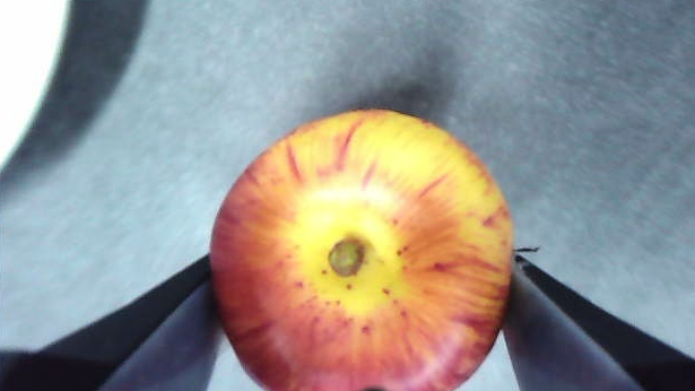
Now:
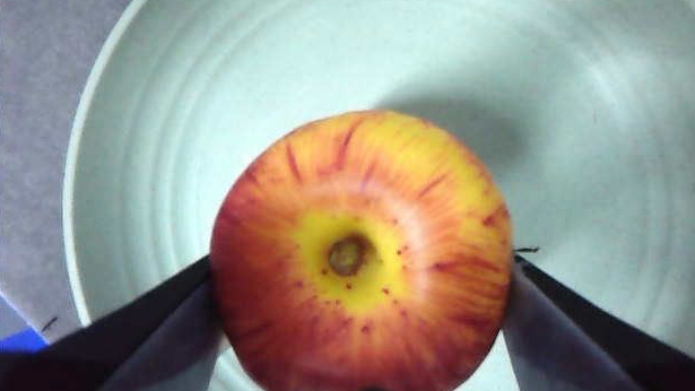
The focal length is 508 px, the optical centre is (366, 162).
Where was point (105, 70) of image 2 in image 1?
out of view
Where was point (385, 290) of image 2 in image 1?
moved
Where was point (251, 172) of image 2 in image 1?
moved
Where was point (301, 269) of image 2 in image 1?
moved
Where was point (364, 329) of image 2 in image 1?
moved
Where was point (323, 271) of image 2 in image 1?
moved
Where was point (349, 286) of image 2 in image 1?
moved
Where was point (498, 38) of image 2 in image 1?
out of view
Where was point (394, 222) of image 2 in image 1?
moved
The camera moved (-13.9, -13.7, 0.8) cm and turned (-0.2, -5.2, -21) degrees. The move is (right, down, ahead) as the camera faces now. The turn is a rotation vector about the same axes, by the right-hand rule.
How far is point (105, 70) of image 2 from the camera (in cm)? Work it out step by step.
Match in image 1: out of view, so can't triangulate
Depth ≈ 14.9 cm
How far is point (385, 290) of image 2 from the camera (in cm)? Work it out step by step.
Match in image 1: it moved, so can't triangulate
Depth ≈ 9.9 cm
